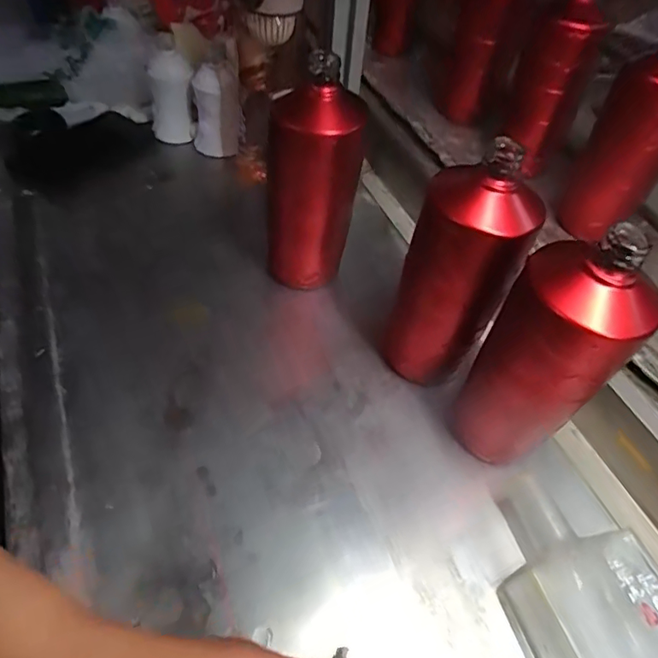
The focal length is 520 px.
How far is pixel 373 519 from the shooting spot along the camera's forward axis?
39.1cm

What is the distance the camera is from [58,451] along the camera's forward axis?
0.39m

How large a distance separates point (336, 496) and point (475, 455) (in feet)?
0.40

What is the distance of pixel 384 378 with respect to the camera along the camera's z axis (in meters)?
0.47

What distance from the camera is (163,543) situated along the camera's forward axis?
14.04 inches

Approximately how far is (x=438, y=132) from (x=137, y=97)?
428 mm

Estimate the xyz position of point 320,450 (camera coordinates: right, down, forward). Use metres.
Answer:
(-0.006, 0.097, 0.413)

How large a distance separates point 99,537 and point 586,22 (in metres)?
0.67

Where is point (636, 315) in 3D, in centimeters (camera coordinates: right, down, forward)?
(17.9, -0.8, 30.2)

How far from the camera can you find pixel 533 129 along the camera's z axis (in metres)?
0.64

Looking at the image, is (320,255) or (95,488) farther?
(320,255)

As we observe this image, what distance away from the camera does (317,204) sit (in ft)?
1.53

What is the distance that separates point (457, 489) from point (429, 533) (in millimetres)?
44

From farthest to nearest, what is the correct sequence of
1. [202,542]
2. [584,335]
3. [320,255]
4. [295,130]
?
[320,255] > [295,130] > [202,542] > [584,335]

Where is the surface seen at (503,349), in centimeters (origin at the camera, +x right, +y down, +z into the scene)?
(12.6, 1.5, 37.2)

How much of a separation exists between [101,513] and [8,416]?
0.371 ft

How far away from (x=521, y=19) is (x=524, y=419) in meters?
0.56

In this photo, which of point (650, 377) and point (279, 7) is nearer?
point (650, 377)

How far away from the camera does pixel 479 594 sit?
1.197ft

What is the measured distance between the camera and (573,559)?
1.107 ft

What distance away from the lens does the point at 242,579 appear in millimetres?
355

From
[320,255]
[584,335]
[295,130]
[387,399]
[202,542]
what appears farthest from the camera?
[320,255]
